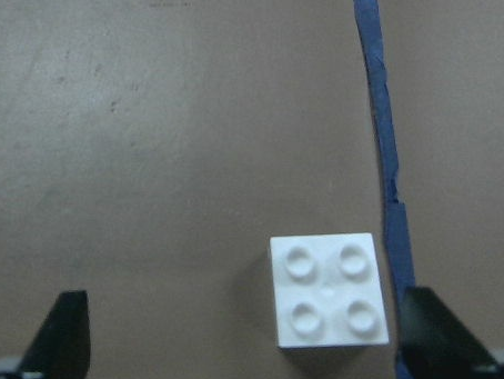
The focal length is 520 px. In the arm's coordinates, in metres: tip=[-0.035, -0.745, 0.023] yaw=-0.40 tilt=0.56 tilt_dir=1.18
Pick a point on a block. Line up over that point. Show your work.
Block: at (326, 276)
Spot straight below the gripper: (240, 307)
Error right in the image ~ 0.026 m
Error up in the image ~ 0.006 m
Image right, in the arm's axes = (cos(yaw), sin(yaw)) = (cos(-0.40), sin(-0.40)) = (0.921, -0.389)
Image up, in the arm's axes = (-sin(yaw), cos(yaw)) = (0.389, 0.921)
Move = error right * image right + error up * image up = 0.026 * (0.921, -0.389) + 0.006 * (0.389, 0.921) = (0.026, -0.005) m
New position = tip + move = (-0.035, -0.745) + (0.026, -0.005) = (-0.009, -0.750) m
Distance to move = sqrt(0.026**2 + (-0.005)**2) = 0.026 m
Already lined up (within 0.02 m)? 0.026 >= 0.02, so no
